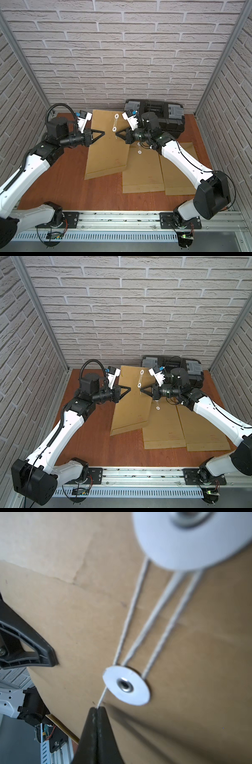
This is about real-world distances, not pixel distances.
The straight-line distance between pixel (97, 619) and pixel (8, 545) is 5.3 cm.
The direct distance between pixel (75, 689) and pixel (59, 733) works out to 42.9 cm.
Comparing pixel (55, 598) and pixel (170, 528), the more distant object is pixel (55, 598).
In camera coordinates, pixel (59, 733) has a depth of 41.9 cm.
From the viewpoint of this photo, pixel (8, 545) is 5.5 cm away.
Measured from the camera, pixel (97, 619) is 5.7 cm away.
